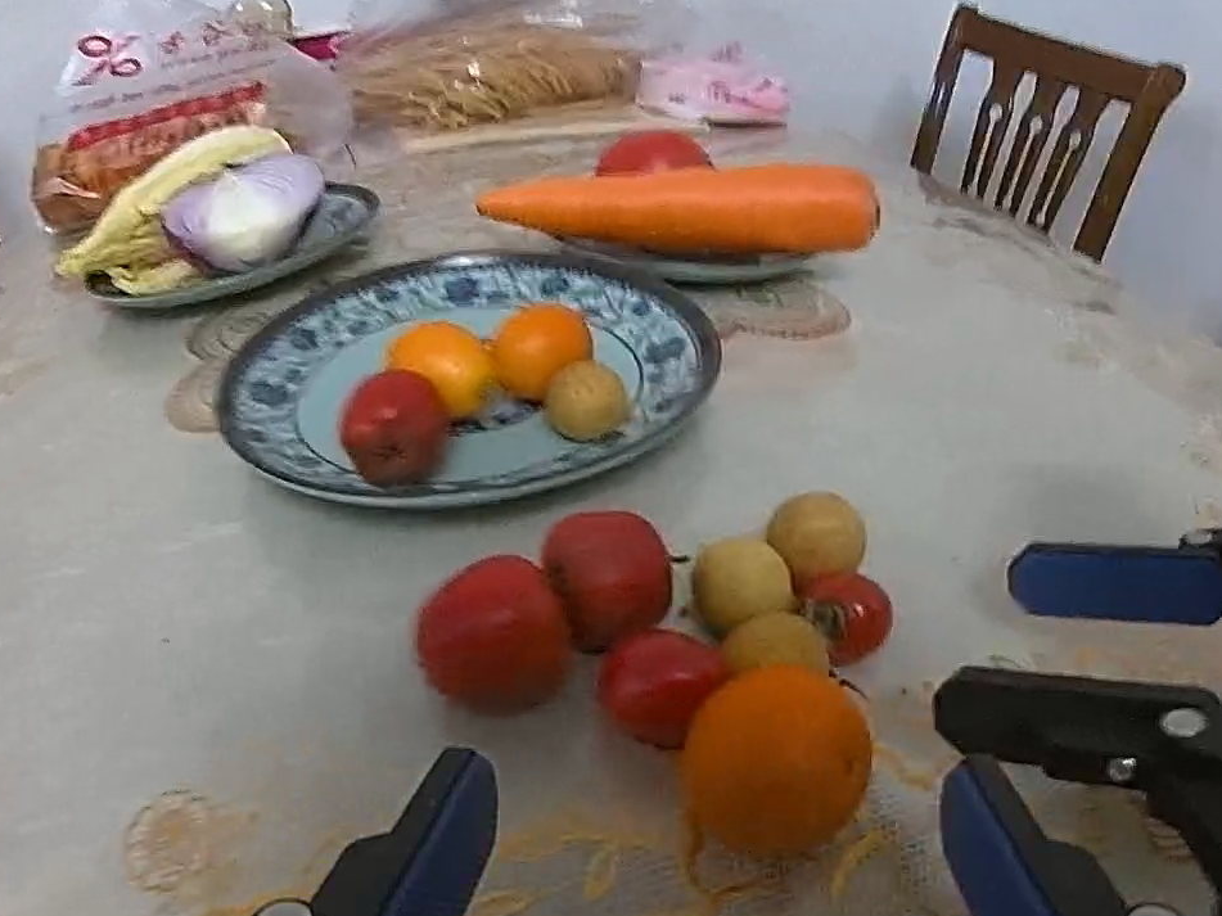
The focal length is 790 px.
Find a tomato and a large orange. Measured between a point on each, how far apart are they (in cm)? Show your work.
Tomato: pixel (492, 630), depth ≈ 15.1 cm
Large orange: pixel (779, 757), depth ≈ 13.2 cm
Difference across the image ≈ 5.8 cm
Depth difference = 15.1 − 13.2 = 1.9 cm
Straight-line distance = √(difference across the image² + depth difference²) = √(5.8² + 1.9²) = 6.1 cm
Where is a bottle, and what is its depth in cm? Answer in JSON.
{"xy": [271, 3], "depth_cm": 58.7}
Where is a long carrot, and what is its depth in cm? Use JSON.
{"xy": [771, 206], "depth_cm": 32.7}
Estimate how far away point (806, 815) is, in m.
0.13
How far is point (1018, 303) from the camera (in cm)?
39.7
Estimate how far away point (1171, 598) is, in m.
0.16
